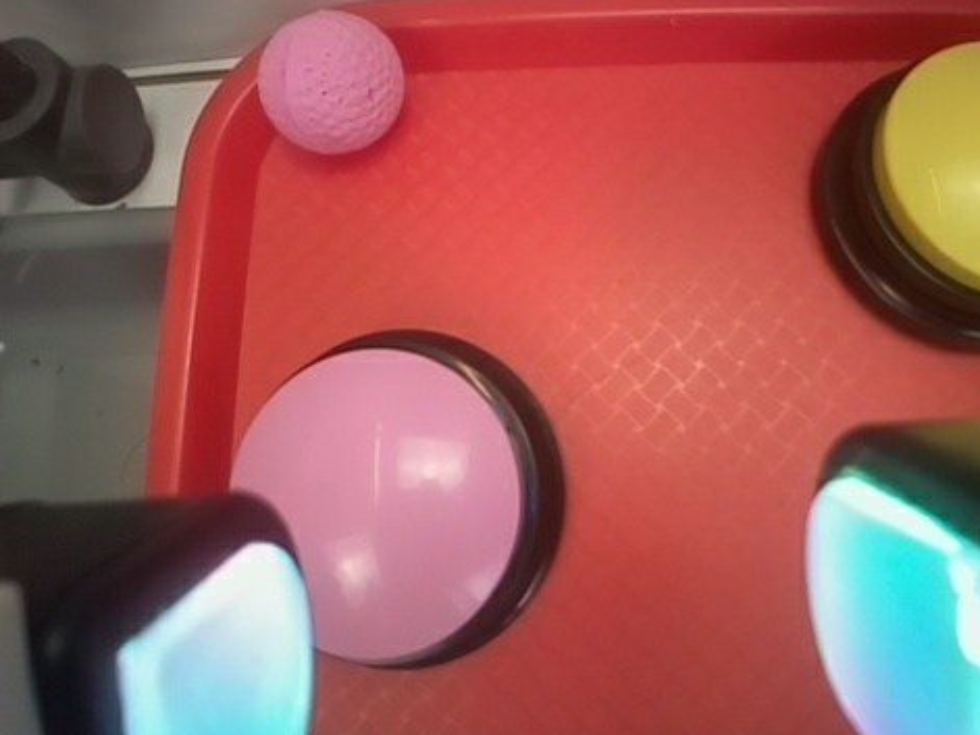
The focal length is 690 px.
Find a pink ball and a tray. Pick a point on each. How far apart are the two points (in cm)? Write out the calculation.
Pink ball: pixel (329, 71), depth: about 17.8 cm
Tray: pixel (579, 205), depth: about 20.5 cm
Gap across the image: about 7.3 cm
Depth gap = 20.5 - 17.8 = 2.7 cm
Distance = sqrt(gap across the image^2 + depth gap^2) = sqrt(7.3^2 + 2.7^2) = 7.8 cm
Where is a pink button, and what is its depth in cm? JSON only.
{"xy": [388, 461], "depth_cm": 15.5}
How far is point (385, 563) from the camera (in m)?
0.151
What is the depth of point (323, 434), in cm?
15.8
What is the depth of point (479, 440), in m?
0.159
